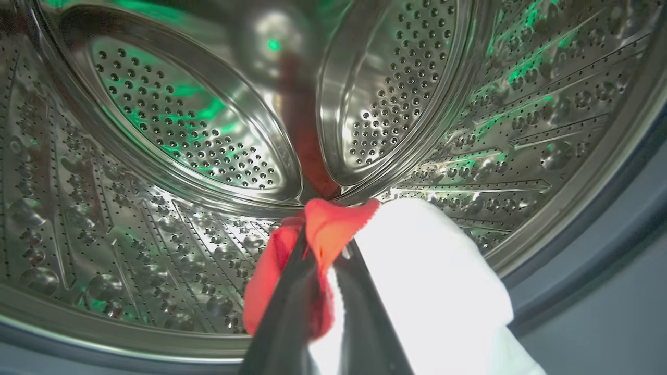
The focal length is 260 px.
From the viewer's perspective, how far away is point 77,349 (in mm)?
161
